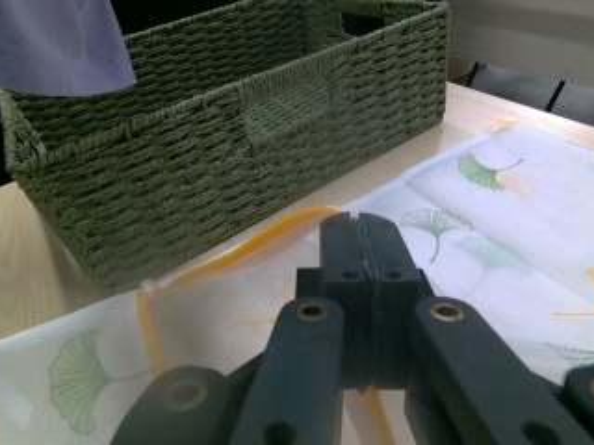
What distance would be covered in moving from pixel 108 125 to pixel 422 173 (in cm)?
37.2

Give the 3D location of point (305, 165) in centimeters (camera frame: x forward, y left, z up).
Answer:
(35.5, -0.8, 5.0)

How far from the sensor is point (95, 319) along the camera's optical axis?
0.982 ft

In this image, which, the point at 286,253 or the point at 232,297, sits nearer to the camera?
the point at 232,297

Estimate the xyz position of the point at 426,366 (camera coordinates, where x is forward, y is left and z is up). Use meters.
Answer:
(0.066, -0.022, -0.024)

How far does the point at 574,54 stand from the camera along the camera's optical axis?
1145 millimetres

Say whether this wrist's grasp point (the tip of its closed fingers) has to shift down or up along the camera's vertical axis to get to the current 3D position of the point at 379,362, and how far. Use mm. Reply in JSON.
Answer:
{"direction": "down", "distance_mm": 21}

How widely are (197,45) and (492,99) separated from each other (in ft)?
1.186

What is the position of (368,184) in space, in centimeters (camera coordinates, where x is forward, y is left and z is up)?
(37.0, -6.6, 3.5)

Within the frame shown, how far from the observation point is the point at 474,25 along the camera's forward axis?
136.2cm

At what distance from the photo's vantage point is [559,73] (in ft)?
3.947

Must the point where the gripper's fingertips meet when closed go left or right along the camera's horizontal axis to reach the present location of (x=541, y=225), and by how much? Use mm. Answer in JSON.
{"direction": "right", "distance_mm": 170}

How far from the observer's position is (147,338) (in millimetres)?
273

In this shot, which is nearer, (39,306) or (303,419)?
(303,419)

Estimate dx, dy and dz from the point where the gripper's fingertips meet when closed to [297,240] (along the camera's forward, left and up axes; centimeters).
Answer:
(21.1, 1.4, -0.6)

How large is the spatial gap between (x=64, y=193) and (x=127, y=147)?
4.9cm

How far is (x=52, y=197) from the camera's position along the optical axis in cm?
26.0

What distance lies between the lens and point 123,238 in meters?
0.297

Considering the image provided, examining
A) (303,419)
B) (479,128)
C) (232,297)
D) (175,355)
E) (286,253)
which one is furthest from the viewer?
(479,128)

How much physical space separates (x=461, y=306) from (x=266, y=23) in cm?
55.2

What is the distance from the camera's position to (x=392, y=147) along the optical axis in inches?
15.92

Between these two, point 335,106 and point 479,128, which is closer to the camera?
point 335,106

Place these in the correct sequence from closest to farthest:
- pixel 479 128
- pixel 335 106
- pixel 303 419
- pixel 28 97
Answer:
1. pixel 303 419
2. pixel 335 106
3. pixel 479 128
4. pixel 28 97

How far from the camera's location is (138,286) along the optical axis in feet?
1.052

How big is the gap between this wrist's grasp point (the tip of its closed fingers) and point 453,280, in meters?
0.189

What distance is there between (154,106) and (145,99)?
0.014 m
